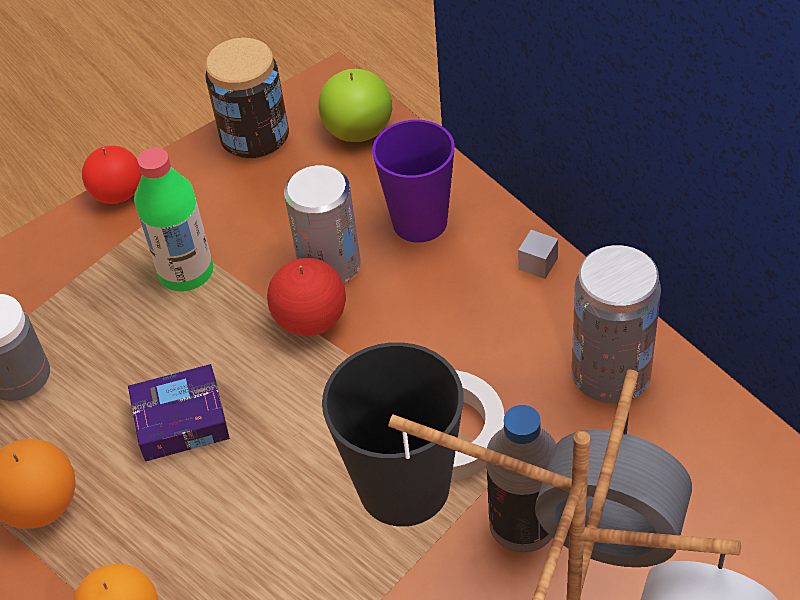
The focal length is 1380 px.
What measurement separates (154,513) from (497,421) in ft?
1.087

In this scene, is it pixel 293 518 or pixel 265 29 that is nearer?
pixel 293 518

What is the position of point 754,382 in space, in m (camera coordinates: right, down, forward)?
(0.413, 0.096, 1.608)

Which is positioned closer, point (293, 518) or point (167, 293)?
point (293, 518)

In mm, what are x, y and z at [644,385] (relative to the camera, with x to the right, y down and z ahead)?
(234, 82, 1319)

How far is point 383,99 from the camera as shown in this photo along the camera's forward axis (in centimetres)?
153.8

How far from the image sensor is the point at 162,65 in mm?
3062

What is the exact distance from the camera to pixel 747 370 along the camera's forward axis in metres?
1.607

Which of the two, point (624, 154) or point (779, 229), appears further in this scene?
point (624, 154)

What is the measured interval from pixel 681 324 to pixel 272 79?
577 mm

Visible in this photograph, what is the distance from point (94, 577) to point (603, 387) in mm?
495

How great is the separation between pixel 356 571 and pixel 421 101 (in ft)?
5.980

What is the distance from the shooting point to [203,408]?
1320 mm

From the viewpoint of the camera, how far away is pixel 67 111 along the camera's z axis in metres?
2.987

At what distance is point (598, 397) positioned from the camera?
1.318 m

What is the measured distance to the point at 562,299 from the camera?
1.412m

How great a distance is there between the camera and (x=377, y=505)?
0.890 metres

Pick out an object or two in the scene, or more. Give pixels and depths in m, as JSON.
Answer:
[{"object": "bottle", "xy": [515, 488], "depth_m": 1.150}, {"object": "cup", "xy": [416, 194], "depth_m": 1.406}]
